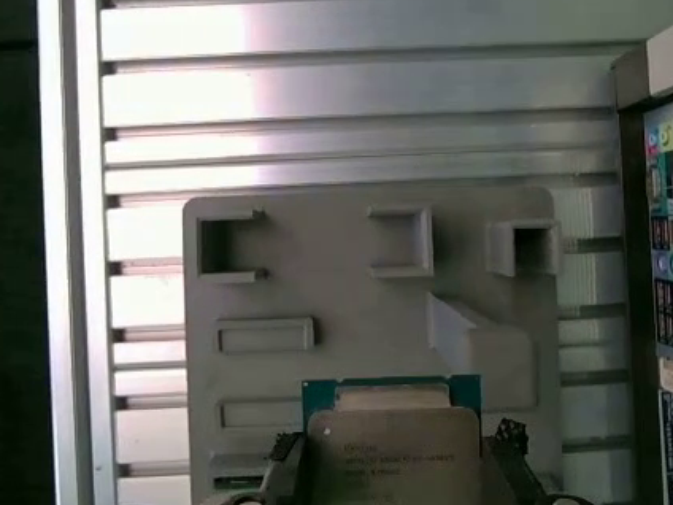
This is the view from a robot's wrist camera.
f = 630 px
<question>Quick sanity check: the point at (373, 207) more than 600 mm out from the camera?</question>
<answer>no</answer>
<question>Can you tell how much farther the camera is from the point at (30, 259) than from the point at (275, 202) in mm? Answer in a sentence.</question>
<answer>Subtracting the depth of the point at (275, 202) from that of the point at (30, 259) gives 839 mm.</answer>
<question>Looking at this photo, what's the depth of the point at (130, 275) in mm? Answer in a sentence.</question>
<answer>The point at (130, 275) is at a depth of 379 mm.</answer>
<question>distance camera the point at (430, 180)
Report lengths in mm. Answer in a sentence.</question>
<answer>Looking through the camera, the point at (430, 180) is about 372 mm away.</answer>
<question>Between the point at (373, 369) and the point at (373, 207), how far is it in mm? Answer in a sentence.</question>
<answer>In the real scene, the point at (373, 207) and the point at (373, 369) are separated by 98 mm, point to point.</answer>
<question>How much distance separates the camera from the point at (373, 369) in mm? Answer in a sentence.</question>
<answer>The point at (373, 369) sits 371 mm from the camera.</answer>
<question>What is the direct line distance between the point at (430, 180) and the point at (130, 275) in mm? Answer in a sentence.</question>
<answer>A straight line from the point at (430, 180) to the point at (130, 275) would be 187 mm long.</answer>
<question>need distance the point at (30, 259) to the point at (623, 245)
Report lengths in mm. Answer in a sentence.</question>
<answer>The point at (30, 259) and the point at (623, 245) are 1123 mm apart.</answer>
